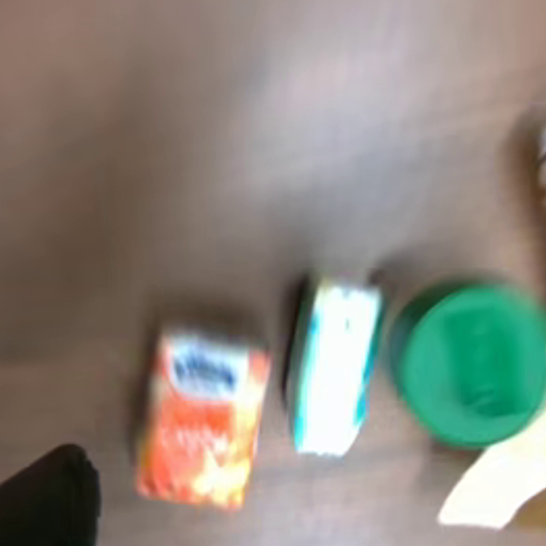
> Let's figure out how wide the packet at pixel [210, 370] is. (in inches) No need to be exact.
2
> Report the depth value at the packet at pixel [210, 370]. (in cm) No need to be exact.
31
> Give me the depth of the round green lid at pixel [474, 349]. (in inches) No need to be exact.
11
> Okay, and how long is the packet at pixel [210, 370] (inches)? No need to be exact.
3
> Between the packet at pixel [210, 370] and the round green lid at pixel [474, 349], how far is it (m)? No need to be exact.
0.12
